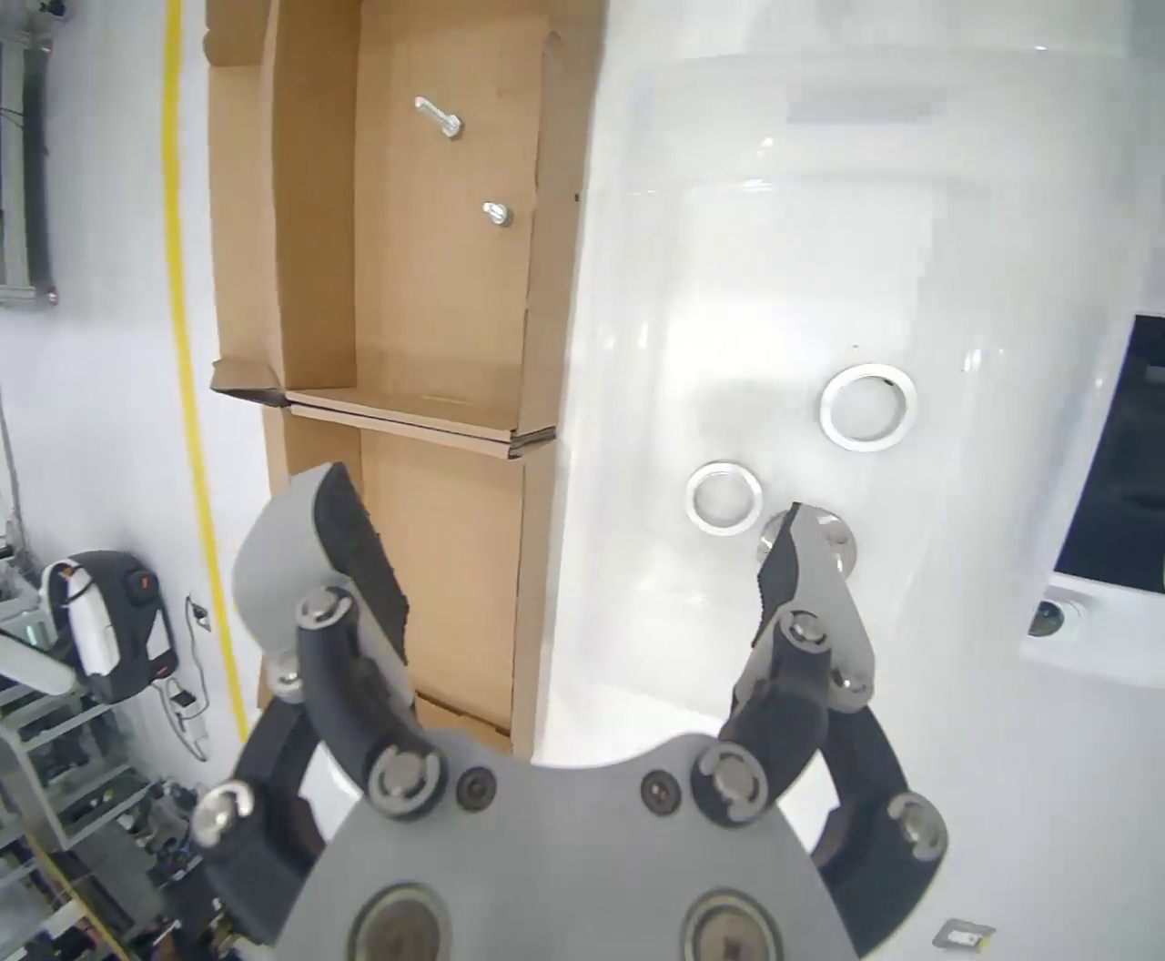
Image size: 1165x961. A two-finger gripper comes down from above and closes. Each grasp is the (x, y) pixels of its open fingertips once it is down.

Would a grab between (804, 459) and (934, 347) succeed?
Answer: Yes

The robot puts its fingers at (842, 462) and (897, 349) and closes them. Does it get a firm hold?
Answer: Yes

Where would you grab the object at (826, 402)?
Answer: [[838, 464], [896, 345]]

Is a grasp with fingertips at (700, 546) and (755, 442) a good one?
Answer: Yes

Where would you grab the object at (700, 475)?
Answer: [[674, 486], [775, 505]]

